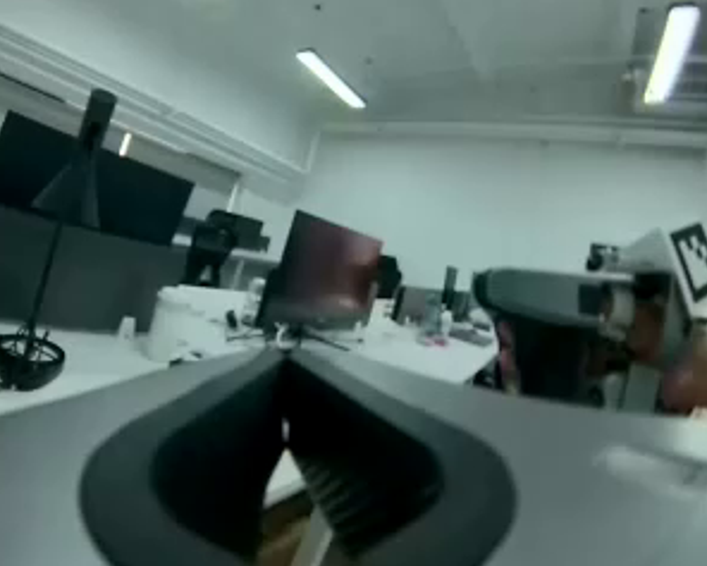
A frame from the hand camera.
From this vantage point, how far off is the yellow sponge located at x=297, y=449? Not in this picture.
Measure the straight-line distance from the spot at x=419, y=154 to the spot at x=500, y=194. ~1.18 metres.
